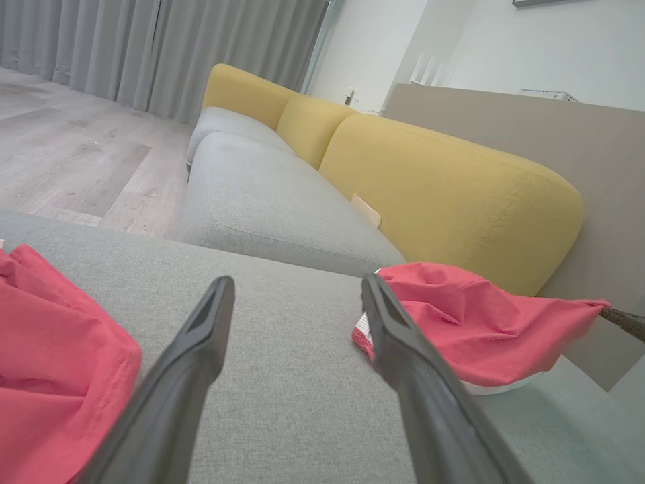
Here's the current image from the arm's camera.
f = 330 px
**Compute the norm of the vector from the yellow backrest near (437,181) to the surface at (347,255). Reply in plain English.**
The straight-line distance between the yellow backrest near (437,181) and the surface at (347,255) is 38cm.

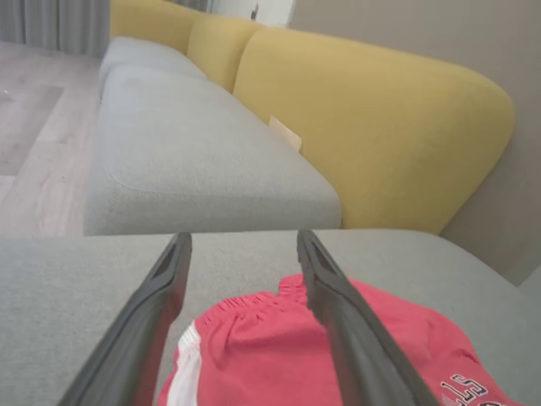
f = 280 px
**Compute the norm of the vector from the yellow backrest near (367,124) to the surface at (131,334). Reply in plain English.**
The straight-line distance between the yellow backrest near (367,124) and the surface at (131,334) is 75cm.

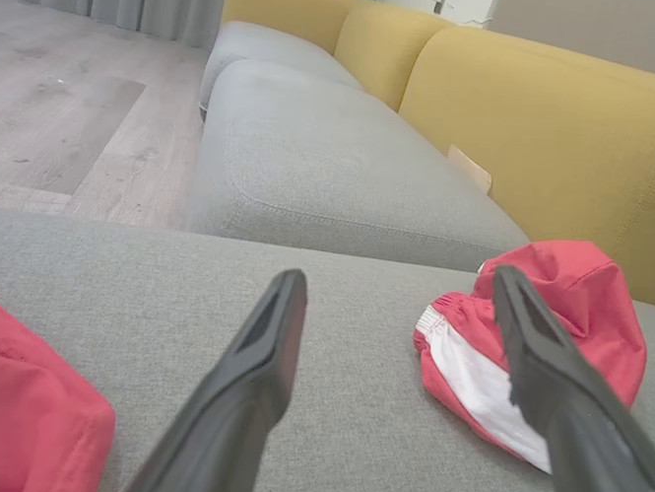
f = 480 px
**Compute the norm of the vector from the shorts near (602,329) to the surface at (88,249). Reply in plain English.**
The straight-line distance between the shorts near (602,329) and the surface at (88,249) is 40cm.

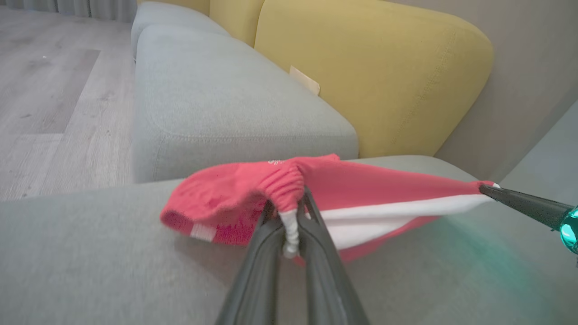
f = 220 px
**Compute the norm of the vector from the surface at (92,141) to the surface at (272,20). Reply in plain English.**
The straight-line distance between the surface at (92,141) and the surface at (272,20) is 99cm.

